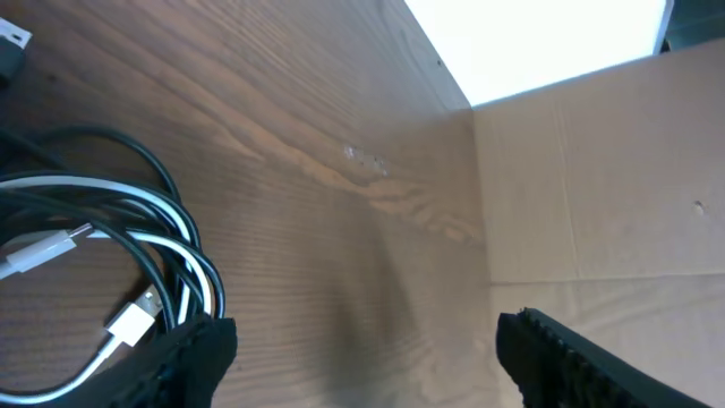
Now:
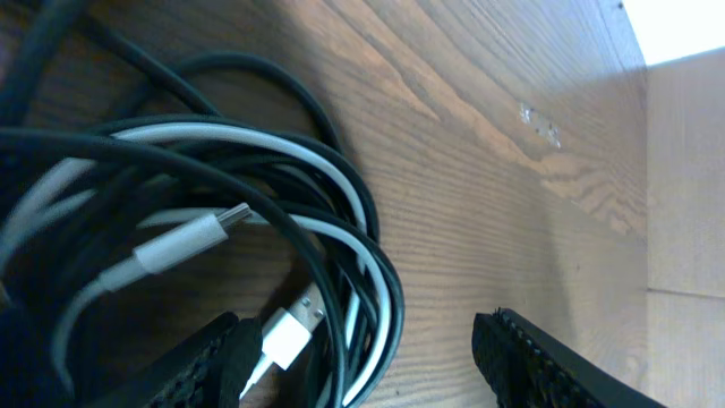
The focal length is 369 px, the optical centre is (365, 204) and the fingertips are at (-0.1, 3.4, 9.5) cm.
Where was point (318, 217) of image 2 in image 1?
[149, 232]
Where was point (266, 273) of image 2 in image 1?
[116, 278]
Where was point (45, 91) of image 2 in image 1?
out of view
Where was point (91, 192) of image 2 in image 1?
out of view
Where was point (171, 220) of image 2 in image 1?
[31, 238]
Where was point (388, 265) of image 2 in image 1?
[211, 265]
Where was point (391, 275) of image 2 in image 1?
[213, 272]
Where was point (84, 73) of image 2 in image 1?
out of view
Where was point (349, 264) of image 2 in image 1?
[180, 266]
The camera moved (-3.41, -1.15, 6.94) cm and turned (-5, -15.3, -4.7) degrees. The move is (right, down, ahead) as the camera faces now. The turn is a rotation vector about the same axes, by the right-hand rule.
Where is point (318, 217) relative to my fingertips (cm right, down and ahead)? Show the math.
Match in image 1: (149, 232)
Lens distortion: small
Without the rotation = (149, 232) rotated by (5, 15.3, 4.7) degrees = (266, 186)
Disparity in x = 266 - 318 = -52 px
Pixels from centre = 266 - 365 = -99 px
Depth = (focal length * move right - pixels from centre * move ahead) / disparity = (369 * (-3.41) - (-99) * 6.94) / (-52) = (-1258.29 - (-687.06)) / (-52) = -571.23 / (-52) = 11.0 cm
Right of the camera = (x - centre x) * depth / focal length = (318 - 365) * 11.0 / 369 = -1.4 cm
Down from the camera = (y - centre y) * depth / focal length = (217 - 204) * 11.0 / 369 = 0.4 cm
From the fingertips = (right, down, depth) - fingertips = (-1.4, 0.4, 11.0) - (-0.1, 3.4, 9.5) = (-1.3, -3.0, 1.5) cm
Would the fingertips close on that exact spot? no
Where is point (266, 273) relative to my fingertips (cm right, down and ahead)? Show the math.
Match in image 1: (116, 278)
Lens distortion: small
Without the rotation = (116, 278) rotated by (5, 15.3, 4.7) degrees = (239, 224)
Disparity in y = 224 - 273 = -49 px
Pixels from centre = 224 - 204 = 20 px
Depth = (focal length * move down - pixels from centre * move ahead) / disparity = (369 * (-1.15) - 20 * 6.94) / (-49) = (-424.35 - 138.8) / (-49) = -563.15 / (-49) = 11.5 cm
Right of the camera = (x - centre x) * depth / focal length = (266 - 365) * 11.5 / 369 = -3.1 cm
Down from the camera = (y - centre y) * depth / focal length = (273 - 204) * 11.5 / 369 = 2.2 cm
From the fingertips = (right, down, depth) - fingertips = (-3.1, 2.2, 11.5) - (-0.1, 3.4, 9.5) = (-3.0, -1.2, 2.0) cm
Would the fingertips close on that exact spot? no
